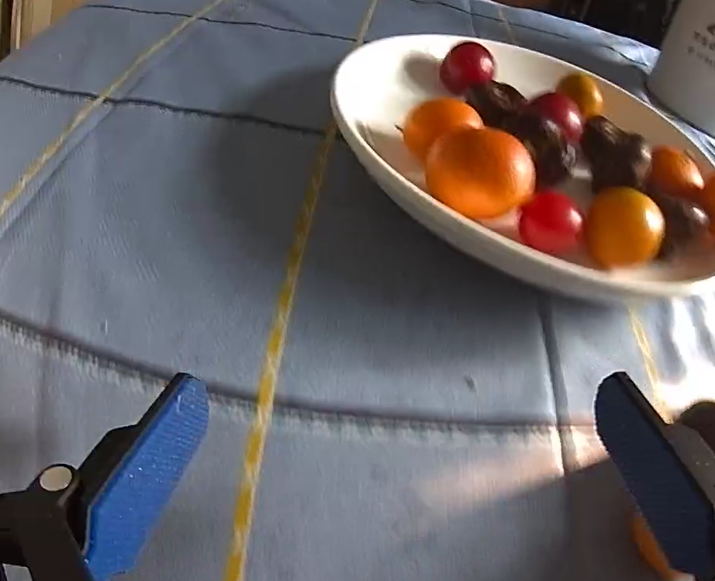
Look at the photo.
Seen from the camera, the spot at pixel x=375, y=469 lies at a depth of 0.144 m.
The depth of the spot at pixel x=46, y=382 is 0.143 m.
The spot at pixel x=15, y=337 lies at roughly 0.151 m from the camera.
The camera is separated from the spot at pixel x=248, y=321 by 0.174 m.
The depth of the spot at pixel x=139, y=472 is 0.082 m.
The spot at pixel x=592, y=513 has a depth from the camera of 0.136 m.
